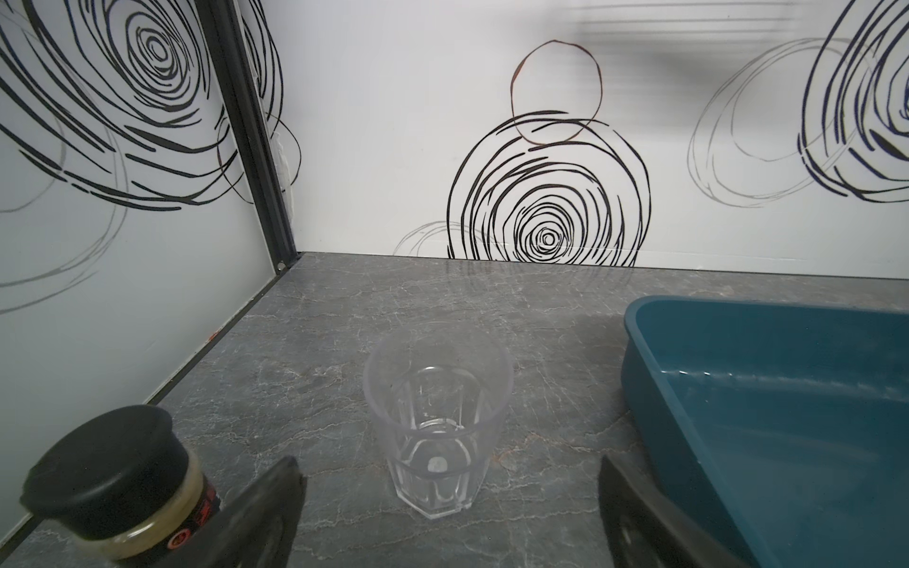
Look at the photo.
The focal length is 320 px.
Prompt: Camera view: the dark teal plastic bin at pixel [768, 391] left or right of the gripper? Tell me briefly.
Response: For the dark teal plastic bin, it's right.

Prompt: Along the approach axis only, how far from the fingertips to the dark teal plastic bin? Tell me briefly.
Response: Around 0.140 m to go.

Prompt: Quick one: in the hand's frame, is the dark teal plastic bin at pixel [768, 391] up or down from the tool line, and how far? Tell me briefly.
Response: Go 0.107 m down.

